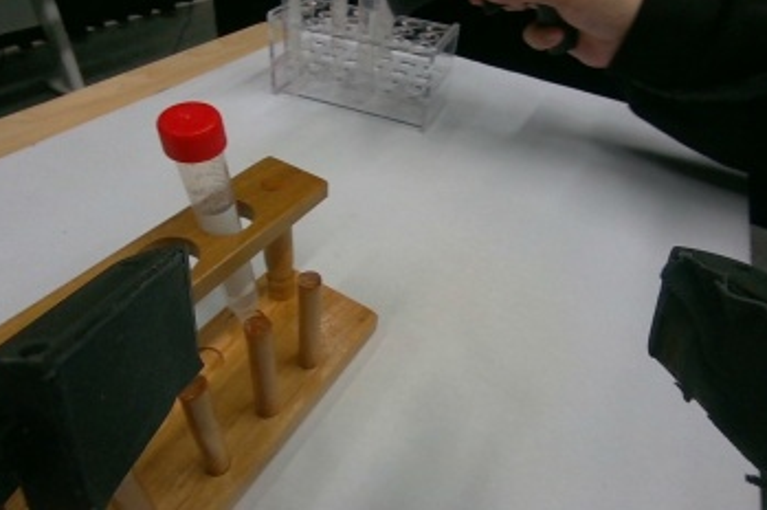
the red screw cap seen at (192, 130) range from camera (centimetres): 15.1
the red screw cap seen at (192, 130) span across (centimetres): 2.0
